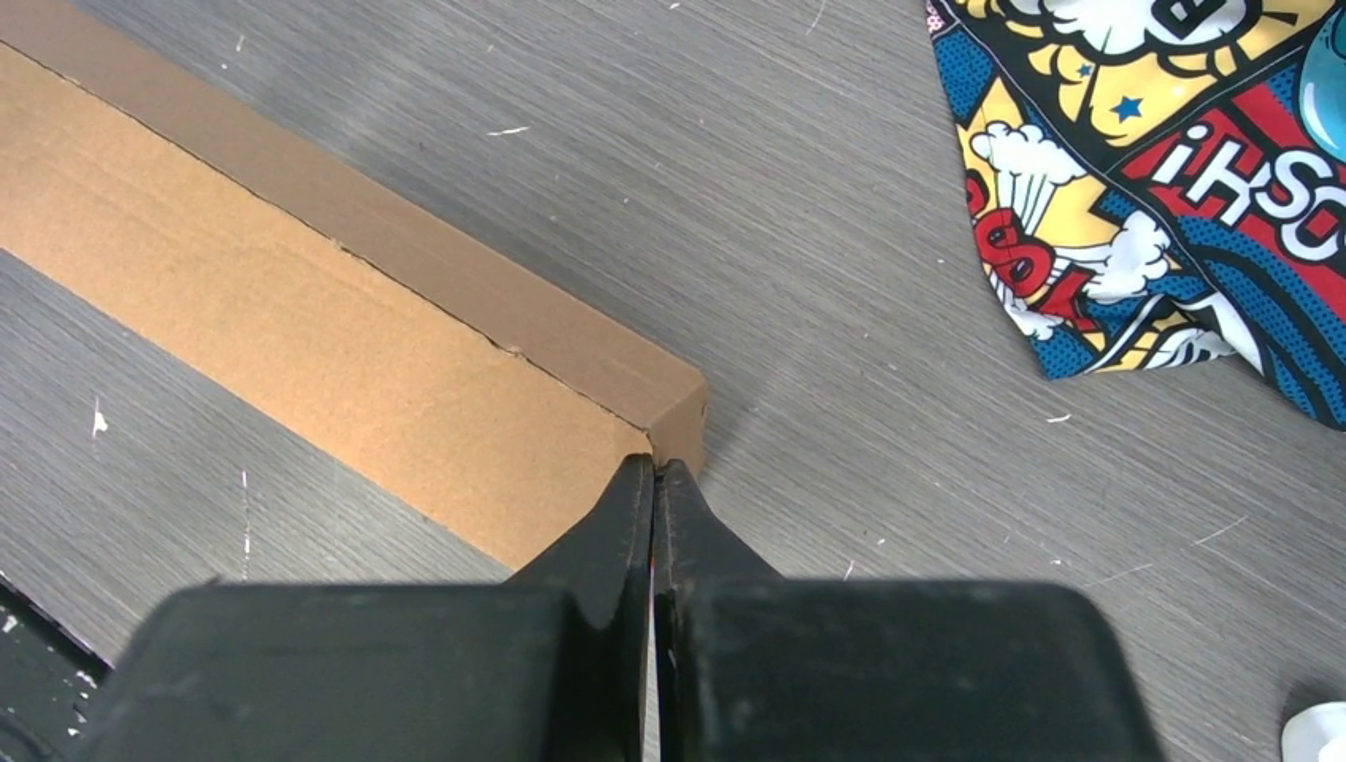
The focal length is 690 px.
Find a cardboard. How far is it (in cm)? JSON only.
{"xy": [427, 361], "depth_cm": 19.2}
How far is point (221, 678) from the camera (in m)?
0.03
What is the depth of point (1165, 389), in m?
0.35
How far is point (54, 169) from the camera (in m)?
0.21
